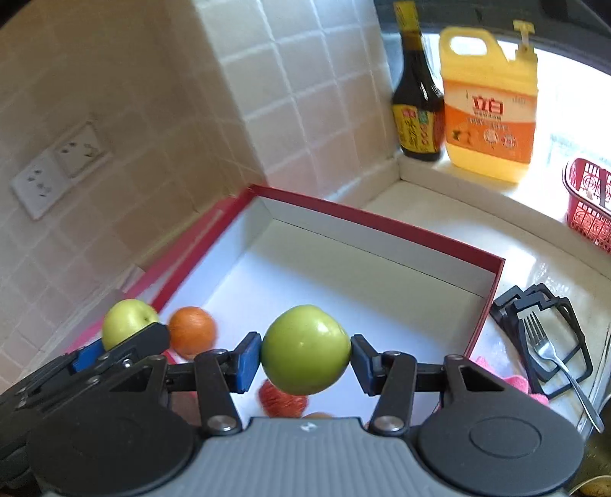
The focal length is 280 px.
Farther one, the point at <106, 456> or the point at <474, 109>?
Probably the point at <474, 109>.
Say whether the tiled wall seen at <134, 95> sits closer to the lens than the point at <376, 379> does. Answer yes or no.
No
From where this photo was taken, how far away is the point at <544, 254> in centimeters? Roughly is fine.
It's about 30cm away.
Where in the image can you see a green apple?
<306, 350>
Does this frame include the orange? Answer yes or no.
Yes
